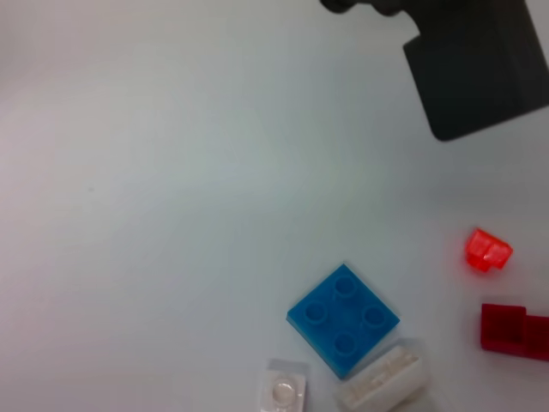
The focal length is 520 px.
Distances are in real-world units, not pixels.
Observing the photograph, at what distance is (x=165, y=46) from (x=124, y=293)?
133 millimetres

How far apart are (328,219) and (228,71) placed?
9.5cm

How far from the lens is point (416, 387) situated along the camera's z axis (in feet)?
0.613

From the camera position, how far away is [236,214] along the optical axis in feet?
0.754

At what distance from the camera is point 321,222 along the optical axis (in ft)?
0.747

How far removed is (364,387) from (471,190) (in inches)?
4.02

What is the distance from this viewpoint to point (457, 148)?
24.4 cm

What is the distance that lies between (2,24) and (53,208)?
0.120 meters

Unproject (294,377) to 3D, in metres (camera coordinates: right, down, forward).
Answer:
(0.005, 0.062, 0.191)

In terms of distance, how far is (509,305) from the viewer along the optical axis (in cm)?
21.1

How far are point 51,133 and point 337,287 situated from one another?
15.4cm

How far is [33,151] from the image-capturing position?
0.802 feet

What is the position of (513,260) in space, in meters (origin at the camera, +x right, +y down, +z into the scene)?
(0.098, 0.022, 0.220)

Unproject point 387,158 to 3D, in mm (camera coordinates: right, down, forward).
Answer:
(50, -23, 242)

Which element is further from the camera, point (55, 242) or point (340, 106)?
point (340, 106)

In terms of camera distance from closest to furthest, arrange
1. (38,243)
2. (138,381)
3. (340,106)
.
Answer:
1. (138,381)
2. (38,243)
3. (340,106)

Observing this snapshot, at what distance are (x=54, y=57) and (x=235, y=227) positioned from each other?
0.446ft

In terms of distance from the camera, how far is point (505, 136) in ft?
0.809

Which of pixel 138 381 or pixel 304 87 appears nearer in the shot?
pixel 138 381

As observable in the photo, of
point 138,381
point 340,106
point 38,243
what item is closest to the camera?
point 138,381

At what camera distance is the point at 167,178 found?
23.8 centimetres

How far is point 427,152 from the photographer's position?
243 mm
